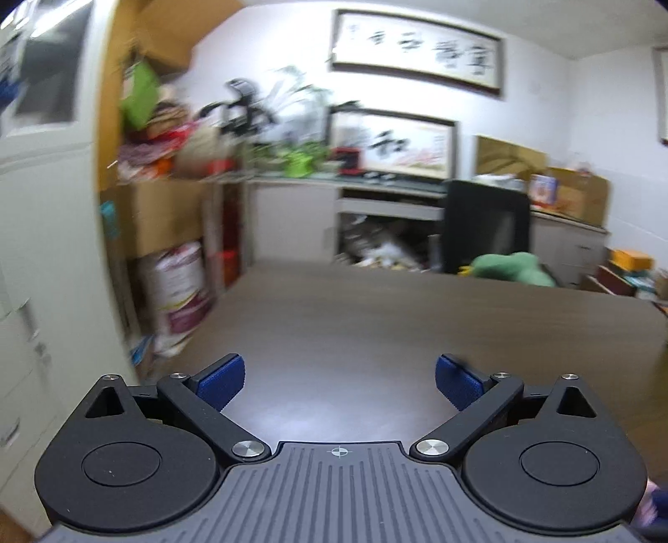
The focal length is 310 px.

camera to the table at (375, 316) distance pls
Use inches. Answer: 15.1
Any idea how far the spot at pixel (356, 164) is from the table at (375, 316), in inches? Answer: 58.4
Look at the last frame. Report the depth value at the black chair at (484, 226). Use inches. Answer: 50.5
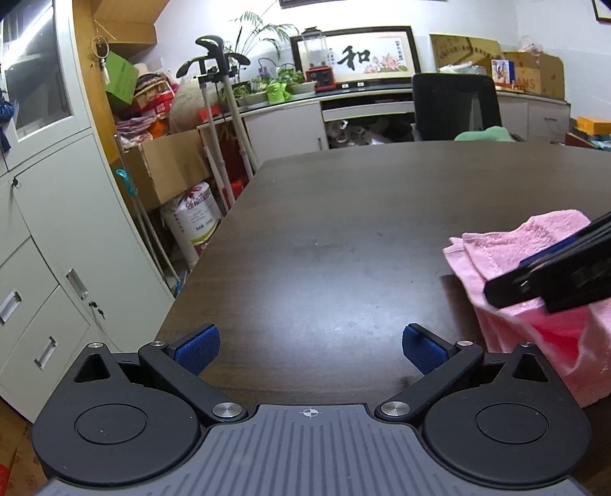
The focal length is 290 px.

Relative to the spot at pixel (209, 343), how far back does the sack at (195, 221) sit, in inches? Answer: 53.3
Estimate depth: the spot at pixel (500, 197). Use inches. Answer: 11.8
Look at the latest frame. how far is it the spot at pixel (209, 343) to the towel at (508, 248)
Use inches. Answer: 8.8
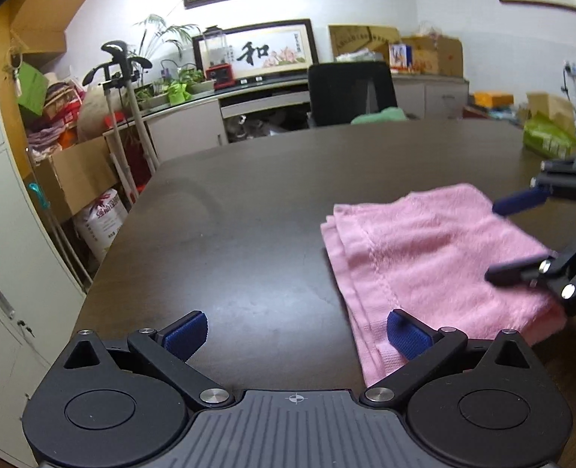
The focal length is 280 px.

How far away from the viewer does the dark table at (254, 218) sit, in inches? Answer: 11.9
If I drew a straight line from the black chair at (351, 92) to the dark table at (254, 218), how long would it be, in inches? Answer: 50.0
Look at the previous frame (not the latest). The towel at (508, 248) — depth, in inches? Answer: 7.5
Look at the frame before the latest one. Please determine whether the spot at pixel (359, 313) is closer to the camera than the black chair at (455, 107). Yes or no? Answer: yes
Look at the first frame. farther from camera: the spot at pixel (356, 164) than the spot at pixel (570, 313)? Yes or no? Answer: yes
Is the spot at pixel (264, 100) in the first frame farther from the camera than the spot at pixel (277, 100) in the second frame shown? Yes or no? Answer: yes
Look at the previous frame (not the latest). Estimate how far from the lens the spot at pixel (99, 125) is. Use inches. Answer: 44.8
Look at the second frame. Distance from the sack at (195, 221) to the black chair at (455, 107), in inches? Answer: 58.7
